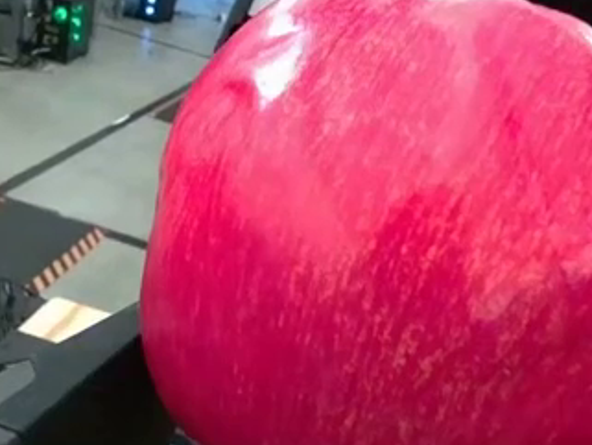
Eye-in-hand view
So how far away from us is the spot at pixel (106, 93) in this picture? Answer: The distance between the lens and the spot at pixel (106, 93) is 4.30 meters.
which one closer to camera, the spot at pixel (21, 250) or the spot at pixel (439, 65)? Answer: For the spot at pixel (21, 250) versus the spot at pixel (439, 65), closer to the camera is the spot at pixel (439, 65).
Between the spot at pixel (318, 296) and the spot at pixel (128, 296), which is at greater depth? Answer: Between the spot at pixel (318, 296) and the spot at pixel (128, 296), the more distant from the lens is the spot at pixel (128, 296).
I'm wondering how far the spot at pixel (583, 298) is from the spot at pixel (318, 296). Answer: The distance from the spot at pixel (318, 296) to the spot at pixel (583, 298) is 0.03 meters.
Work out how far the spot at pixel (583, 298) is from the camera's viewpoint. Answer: The camera is separated from the spot at pixel (583, 298) by 0.06 meters.
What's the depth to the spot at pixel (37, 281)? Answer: The z-distance from the camera to the spot at pixel (37, 281) is 2.29 meters.
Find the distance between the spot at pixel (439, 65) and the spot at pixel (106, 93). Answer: The spot at pixel (106, 93) lies at a distance from the spot at pixel (439, 65) of about 4.54 meters.
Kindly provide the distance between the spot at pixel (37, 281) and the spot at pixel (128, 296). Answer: A string stretched from the spot at pixel (37, 281) to the spot at pixel (128, 296) would measure 0.33 meters.
